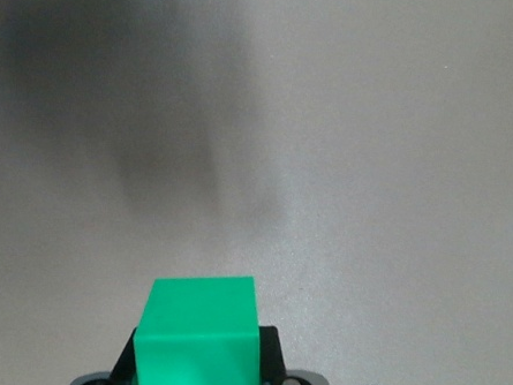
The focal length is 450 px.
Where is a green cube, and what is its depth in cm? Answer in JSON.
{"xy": [200, 371], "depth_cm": 12.6}
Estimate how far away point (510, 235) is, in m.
0.261
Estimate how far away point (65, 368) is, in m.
0.266
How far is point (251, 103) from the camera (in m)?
0.252
